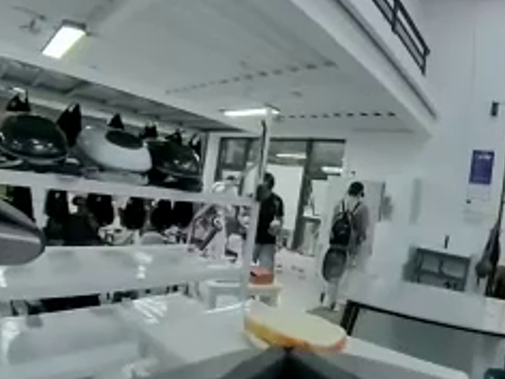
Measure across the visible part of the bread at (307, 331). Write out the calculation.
Real span ≈ 14.9 cm
Endpoints: (245, 321), (344, 337)
Span in the image = √((344 - 245)² + (337 - 321)²) = 100 px
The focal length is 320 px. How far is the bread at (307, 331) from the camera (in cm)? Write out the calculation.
Depth = focal length × real span / span in the image = 320 × 14.9 / 100 = 47.7 cm
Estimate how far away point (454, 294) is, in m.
1.94
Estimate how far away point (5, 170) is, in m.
0.86
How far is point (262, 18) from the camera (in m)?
2.45
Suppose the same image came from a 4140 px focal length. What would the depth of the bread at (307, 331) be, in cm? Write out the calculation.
Depth = focal length × real span / span in the image = 4140 × 14.9 / 100 = 616.9 cm
